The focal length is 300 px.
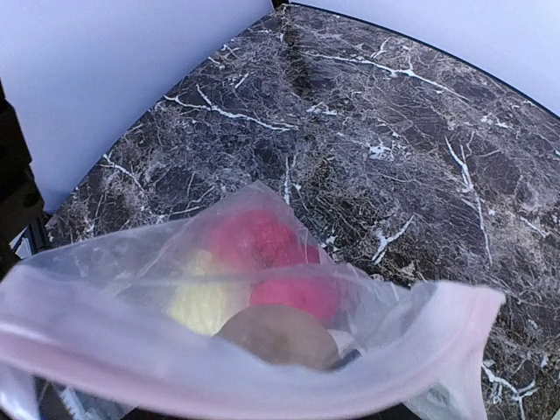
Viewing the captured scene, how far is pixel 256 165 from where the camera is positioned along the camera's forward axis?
391mm

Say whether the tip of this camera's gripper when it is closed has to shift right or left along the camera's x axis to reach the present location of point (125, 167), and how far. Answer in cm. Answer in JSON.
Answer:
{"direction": "left", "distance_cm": 24.9}

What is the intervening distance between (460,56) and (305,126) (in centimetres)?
31.9

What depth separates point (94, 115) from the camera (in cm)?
47.9

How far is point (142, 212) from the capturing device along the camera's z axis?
41.2cm

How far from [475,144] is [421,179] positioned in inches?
3.93

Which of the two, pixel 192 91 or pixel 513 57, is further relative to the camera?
pixel 192 91

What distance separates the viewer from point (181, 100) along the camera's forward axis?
498 millimetres

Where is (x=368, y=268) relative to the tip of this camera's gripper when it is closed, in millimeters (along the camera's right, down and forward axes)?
(101, 8, 206)

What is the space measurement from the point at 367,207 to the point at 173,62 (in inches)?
18.54

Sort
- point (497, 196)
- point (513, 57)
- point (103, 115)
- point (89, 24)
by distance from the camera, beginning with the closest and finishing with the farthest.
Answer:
1. point (497, 196)
2. point (513, 57)
3. point (89, 24)
4. point (103, 115)

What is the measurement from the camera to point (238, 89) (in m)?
0.468

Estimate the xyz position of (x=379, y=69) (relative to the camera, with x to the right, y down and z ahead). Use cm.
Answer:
(16.7, -21.9, 41.1)

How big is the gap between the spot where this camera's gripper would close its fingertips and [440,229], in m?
0.274

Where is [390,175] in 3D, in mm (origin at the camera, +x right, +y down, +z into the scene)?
(141, -42, 336)

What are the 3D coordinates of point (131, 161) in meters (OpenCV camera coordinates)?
(-0.238, -0.083, 0.466)

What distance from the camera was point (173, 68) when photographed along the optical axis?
539 millimetres

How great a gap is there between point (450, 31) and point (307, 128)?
0.311 metres

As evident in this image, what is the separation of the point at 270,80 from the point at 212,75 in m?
0.123

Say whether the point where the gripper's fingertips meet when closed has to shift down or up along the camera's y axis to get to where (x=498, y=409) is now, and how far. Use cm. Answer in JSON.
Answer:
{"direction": "down", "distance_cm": 15.0}

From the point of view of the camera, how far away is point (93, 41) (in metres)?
0.396

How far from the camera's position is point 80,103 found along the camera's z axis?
446 millimetres

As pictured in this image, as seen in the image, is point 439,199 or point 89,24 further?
point 89,24

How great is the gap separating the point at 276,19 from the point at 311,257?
0.503 metres

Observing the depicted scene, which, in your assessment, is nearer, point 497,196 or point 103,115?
point 497,196

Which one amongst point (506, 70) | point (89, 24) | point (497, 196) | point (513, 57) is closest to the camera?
point (497, 196)

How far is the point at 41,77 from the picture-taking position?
1.193 ft
